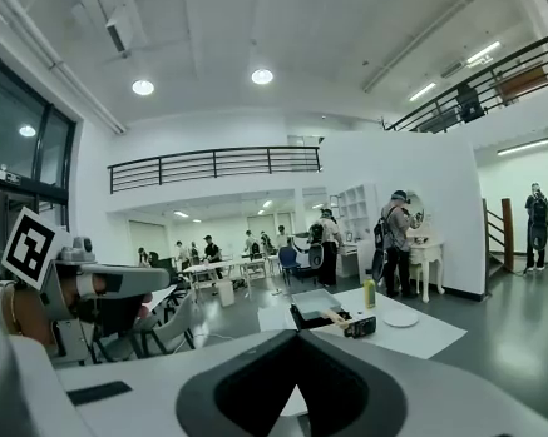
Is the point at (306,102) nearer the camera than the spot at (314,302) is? no
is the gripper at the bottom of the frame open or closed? Looks open
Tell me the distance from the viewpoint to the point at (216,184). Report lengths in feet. ~16.3 ft
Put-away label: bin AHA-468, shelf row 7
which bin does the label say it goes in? Bin AHA-468
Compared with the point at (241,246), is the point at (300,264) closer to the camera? yes
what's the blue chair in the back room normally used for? It's normally used for sitting on.
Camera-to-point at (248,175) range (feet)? ~16.8 ft
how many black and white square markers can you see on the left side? There is one black and white square marker.
